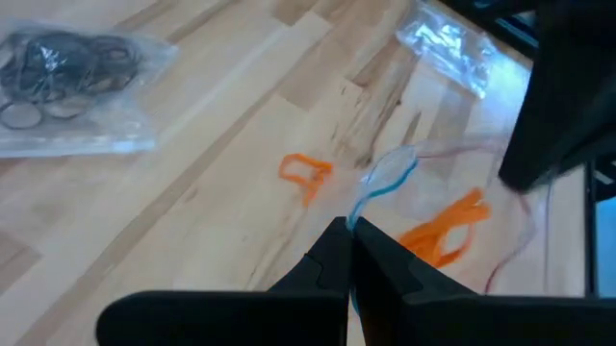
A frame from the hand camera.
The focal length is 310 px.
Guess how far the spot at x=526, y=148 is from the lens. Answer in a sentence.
Looking through the camera, the spot at x=526, y=148 is about 13.5 cm away.
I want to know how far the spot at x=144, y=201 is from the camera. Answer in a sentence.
The photo places the spot at x=144, y=201 at a depth of 25.2 cm.
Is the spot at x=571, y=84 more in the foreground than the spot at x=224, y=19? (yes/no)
Yes.
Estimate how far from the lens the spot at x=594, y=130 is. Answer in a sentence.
From where the picture was taken, the spot at x=594, y=130 is about 12.6 cm away.
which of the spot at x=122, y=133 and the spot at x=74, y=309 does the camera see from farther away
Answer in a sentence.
Between the spot at x=74, y=309 and the spot at x=122, y=133, the one that lies farther from the camera is the spot at x=122, y=133.
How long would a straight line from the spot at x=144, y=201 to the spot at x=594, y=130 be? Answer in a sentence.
The distance separating the spot at x=144, y=201 and the spot at x=594, y=130 is roughly 28.3 cm.
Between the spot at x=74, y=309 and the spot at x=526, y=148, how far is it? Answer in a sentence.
The direct distance between the spot at x=526, y=148 and the spot at x=74, y=309 works out to 28.2 cm.
